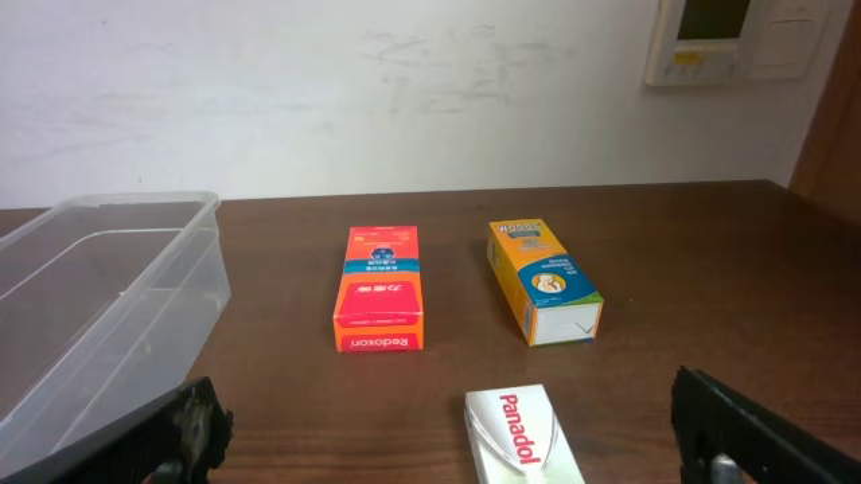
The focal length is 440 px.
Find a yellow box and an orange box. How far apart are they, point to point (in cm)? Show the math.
Yellow box: pixel (554, 297), depth ≈ 33.9 cm
Orange box: pixel (378, 307), depth ≈ 33.6 cm
Difference across the image ≈ 13.7 cm
Depth difference = 33.9 − 33.6 = 0.3 cm
Straight-line distance = √(difference across the image² + depth difference²) = √(13.7² + 0.3²) = 13.7 cm
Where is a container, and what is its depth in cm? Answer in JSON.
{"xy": [136, 253], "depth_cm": 39.4}
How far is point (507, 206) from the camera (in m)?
0.582
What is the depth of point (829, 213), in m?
0.555
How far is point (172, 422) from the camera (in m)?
0.079
